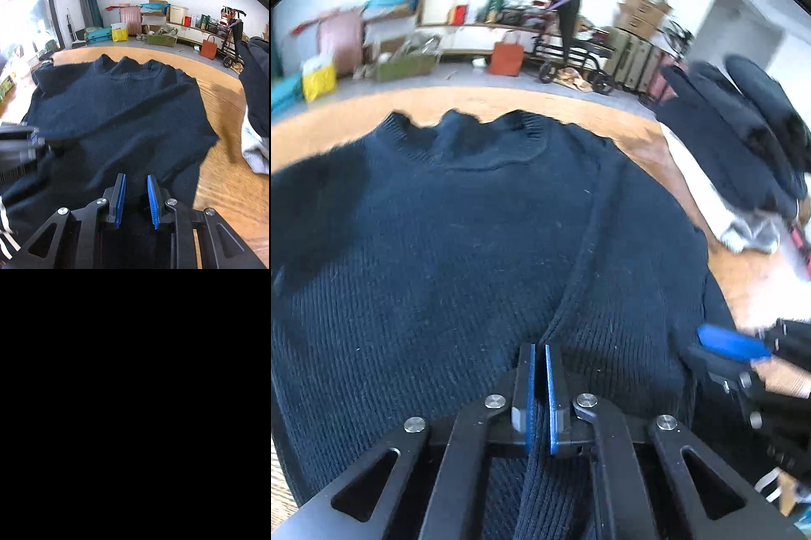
Measure the round wooden table at pixel (x=499, y=103) to the dark navy knit sweater at pixel (x=415, y=248), straight line. Answer: 261 mm
Looking from the camera, how much further away is the spot at (x=692, y=168) than the dark navy knit sweater at pixel (x=415, y=248)? Answer: 117 mm
Tell me the distance from the viewpoint to the spot at (x=509, y=267). Answer: 151 mm
